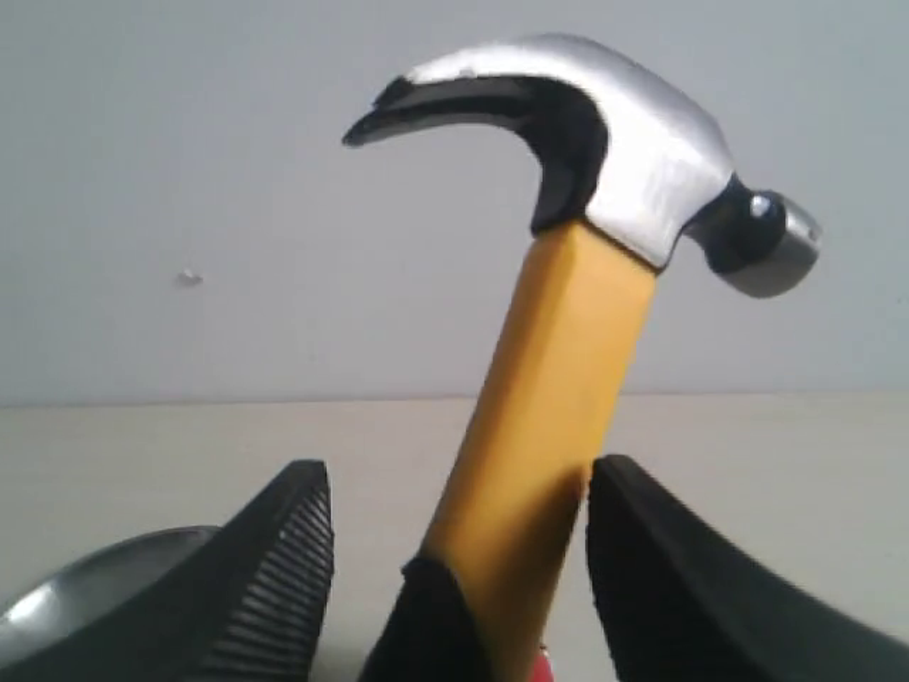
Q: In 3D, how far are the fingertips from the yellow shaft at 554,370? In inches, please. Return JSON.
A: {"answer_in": 1.2}
